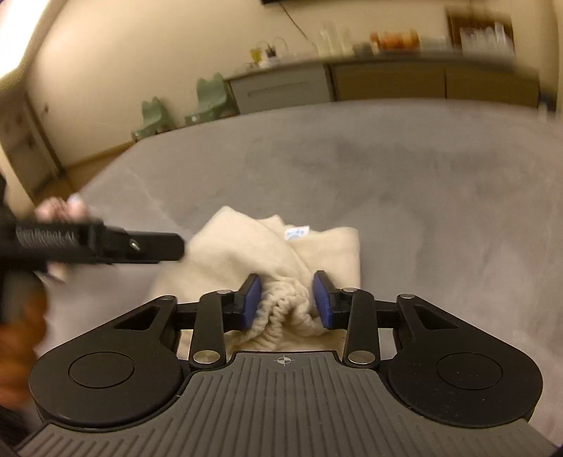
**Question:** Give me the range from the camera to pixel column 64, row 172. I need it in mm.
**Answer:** about 3260 millimetres

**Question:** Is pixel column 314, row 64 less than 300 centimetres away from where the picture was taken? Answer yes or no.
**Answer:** yes

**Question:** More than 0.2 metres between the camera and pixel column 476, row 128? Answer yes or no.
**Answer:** yes

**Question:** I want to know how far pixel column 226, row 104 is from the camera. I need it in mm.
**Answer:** about 1665 millimetres

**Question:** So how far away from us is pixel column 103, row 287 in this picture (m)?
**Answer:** about 0.251 metres

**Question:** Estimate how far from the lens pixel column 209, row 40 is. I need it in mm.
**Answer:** about 1488 millimetres

